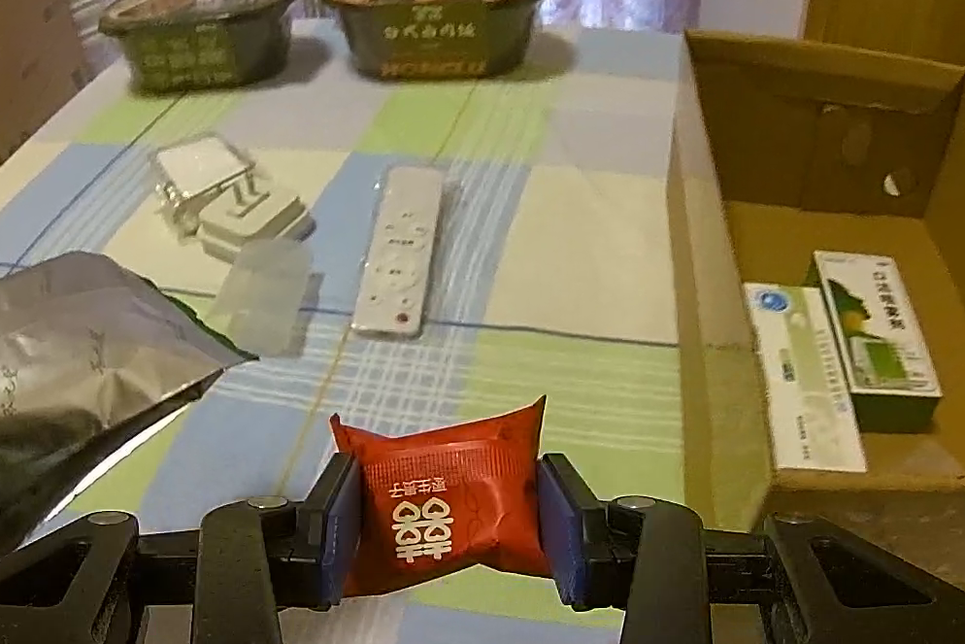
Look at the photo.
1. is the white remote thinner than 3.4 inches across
Yes.
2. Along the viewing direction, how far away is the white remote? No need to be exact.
Somewhere near 17 inches.
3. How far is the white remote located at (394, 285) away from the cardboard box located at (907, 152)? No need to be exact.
Approximately 15 inches.
